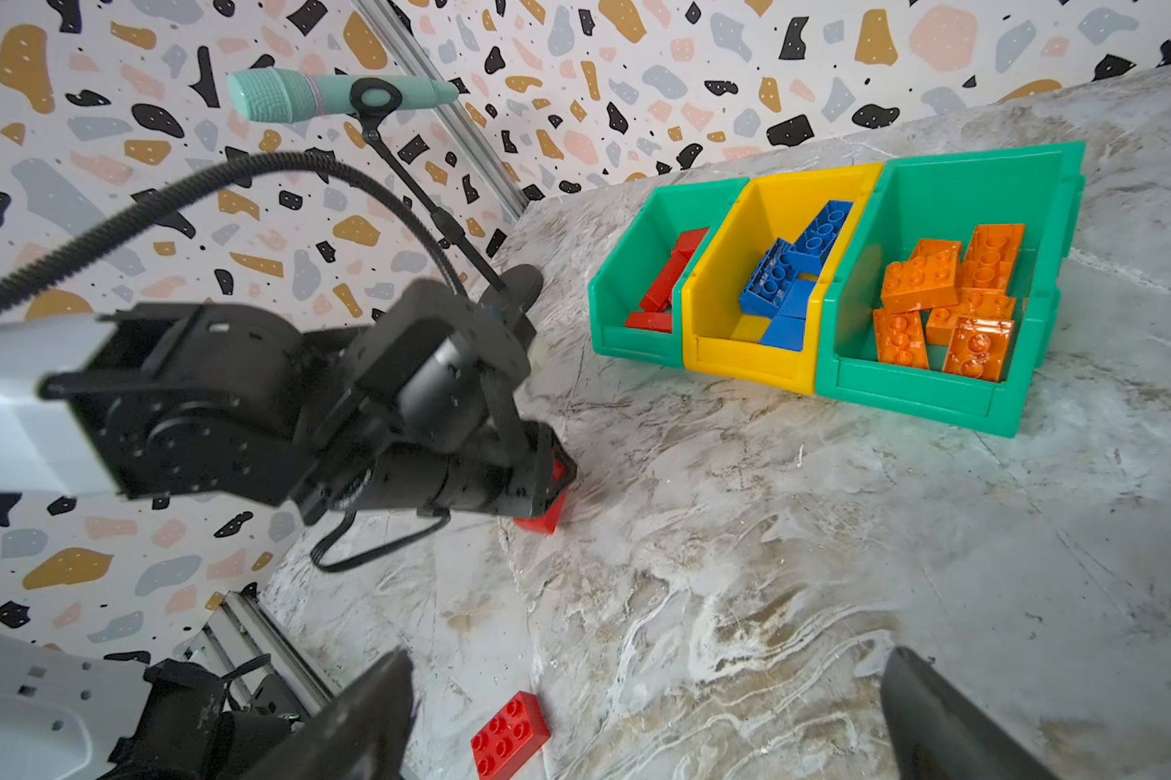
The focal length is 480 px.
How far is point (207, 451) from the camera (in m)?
0.20
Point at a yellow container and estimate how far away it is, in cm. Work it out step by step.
Pixel: (779, 204)
Opposite edges: (736, 376), (799, 173)
Size in the image = √((799 − 736)² + (376 − 173)²) = 213 px
Real size ≈ 18.4 cm
Distance from the camera = focal length × real size ÷ size in the image = 480 × 18.4 ÷ 213 = 41.5 cm
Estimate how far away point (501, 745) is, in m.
0.33
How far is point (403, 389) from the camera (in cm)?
23.6
